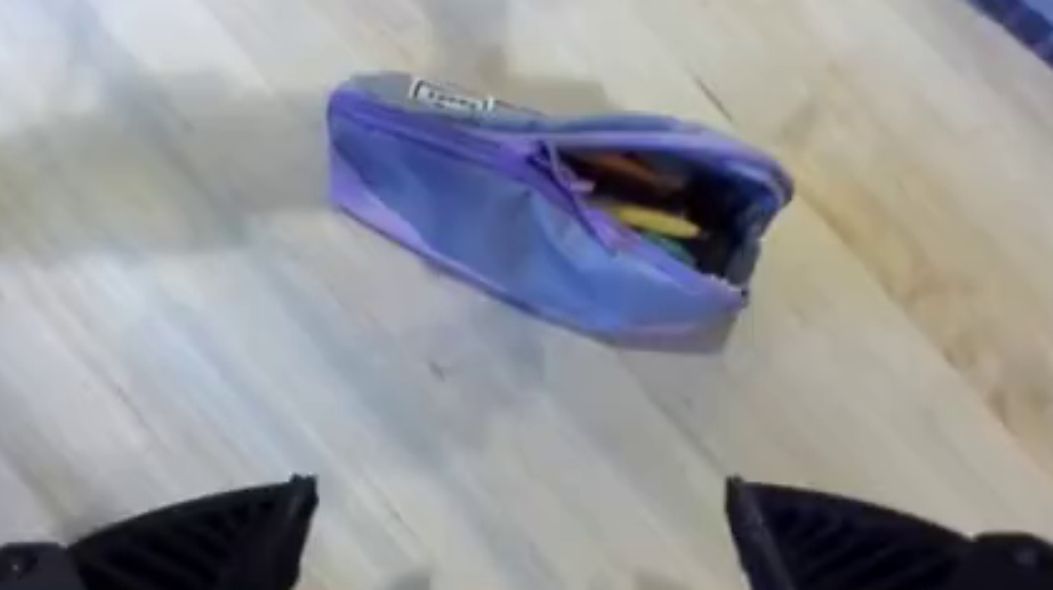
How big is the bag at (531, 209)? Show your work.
Actual size ≈ 21.1 cm
Endpoints: (332, 177), (758, 247)
Size in pixels = √((758 − 332)² + (247 − 177)²) = 432 px
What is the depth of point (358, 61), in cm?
49.1
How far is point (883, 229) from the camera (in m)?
0.496
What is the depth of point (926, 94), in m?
0.509
